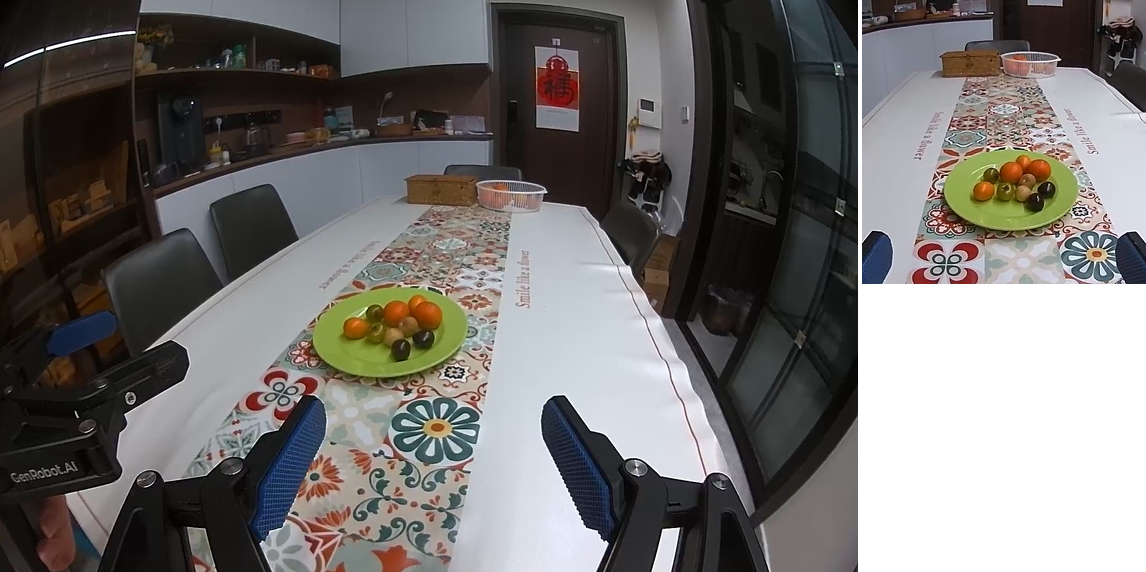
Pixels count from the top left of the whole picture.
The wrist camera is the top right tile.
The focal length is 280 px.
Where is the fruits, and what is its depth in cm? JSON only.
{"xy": [1006, 191], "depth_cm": 43.2}
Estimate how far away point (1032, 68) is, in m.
1.123
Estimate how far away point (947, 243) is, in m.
0.368
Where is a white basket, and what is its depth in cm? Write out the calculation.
Location: (1030, 64)
Edge pixels: (1002, 64), (1057, 64)
Span in the image = 1057 - 1002 = 55 px
Real span ≈ 23.6 cm
Distance from the camera = focal length * real span / span in the image = 280 * 23.6 / 55 = 120.1 cm
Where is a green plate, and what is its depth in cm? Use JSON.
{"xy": [961, 205], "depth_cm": 41.8}
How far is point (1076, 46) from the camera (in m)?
2.469
